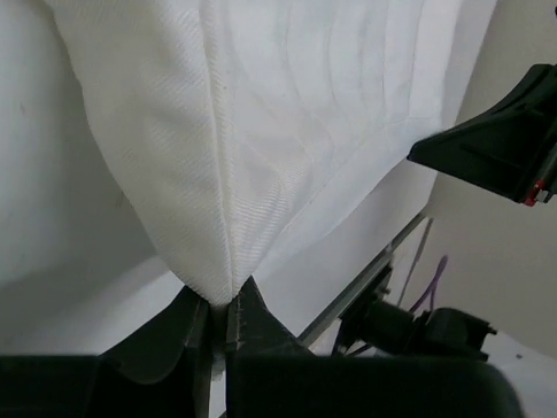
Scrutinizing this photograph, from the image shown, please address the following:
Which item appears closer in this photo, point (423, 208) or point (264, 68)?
point (264, 68)

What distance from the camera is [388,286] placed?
72.7 centimetres

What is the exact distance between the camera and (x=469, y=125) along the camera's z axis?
362 mm

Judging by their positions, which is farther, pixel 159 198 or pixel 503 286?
pixel 503 286

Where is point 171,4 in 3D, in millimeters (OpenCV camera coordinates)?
(-26, -49, 108)

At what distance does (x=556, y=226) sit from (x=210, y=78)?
727 millimetres

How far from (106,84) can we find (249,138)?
7.5cm

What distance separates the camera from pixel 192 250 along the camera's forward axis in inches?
4.65

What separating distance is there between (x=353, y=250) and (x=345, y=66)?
0.832 feet

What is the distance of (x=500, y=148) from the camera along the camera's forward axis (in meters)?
0.361

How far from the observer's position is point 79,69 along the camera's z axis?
0.377 feet

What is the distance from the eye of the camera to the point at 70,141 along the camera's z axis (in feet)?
0.411

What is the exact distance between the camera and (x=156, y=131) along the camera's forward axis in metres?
0.115

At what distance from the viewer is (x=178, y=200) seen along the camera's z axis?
0.118 m

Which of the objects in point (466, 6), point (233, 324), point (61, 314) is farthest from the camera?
point (466, 6)

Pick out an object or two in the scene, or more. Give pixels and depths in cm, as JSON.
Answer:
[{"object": "clothing", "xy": [261, 123], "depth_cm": 19.0}]

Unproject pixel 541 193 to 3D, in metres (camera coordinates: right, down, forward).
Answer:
(0.200, -0.011, 0.361)

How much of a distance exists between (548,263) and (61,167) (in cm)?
76.9
